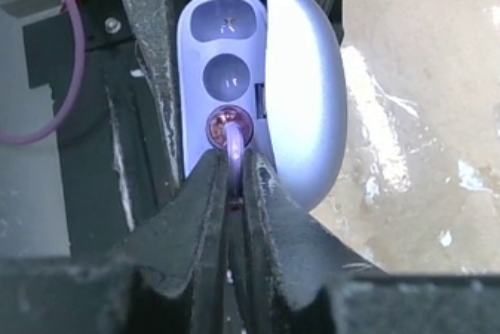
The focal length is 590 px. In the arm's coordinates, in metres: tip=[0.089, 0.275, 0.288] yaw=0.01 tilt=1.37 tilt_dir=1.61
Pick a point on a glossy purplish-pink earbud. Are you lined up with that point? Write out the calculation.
Glossy purplish-pink earbud: at (230, 123)
Where the gripper would land if lowered straight down: (302, 308)
Gap right in the picture ~ -0.003 m
Gap up in the picture ~ 0.014 m
Picture right, in the arm's axes = (cos(yaw), sin(yaw)) = (cos(0.01), sin(0.01)) = (1.000, 0.010)
Picture up, in the arm's axes = (-sin(yaw), cos(yaw)) = (-0.010, 1.000)
Move = gap right * picture right + gap up * picture up = -0.003 * (1.000, 0.010) + 0.014 * (-0.010, 1.000) = (-0.003, 0.014) m
Goal = tip + move = (0.089, 0.275) + (-0.003, 0.014) = (0.086, 0.289) m
Distance to move = sqrt((-0.003)**2 + 0.014**2) = 0.014 m
Lined up (within 0.02 m)? 0.014 < 0.02, so yes
